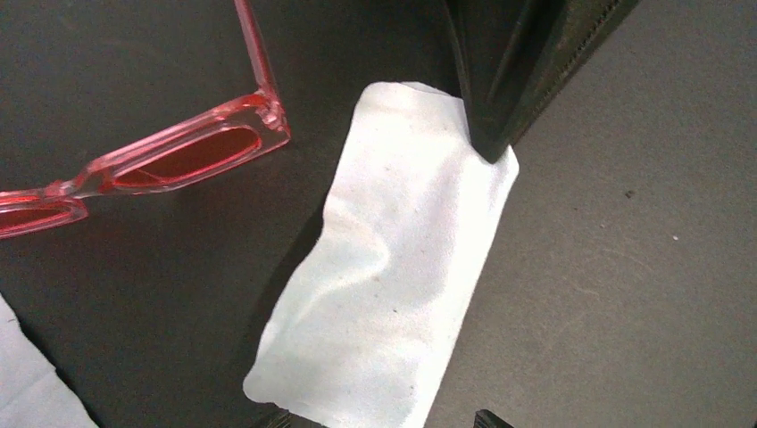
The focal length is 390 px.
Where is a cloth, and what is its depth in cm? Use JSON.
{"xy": [361, 332], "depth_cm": 14.1}
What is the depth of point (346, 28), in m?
0.165
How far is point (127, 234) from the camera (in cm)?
15.6
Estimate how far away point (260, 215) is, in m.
0.156
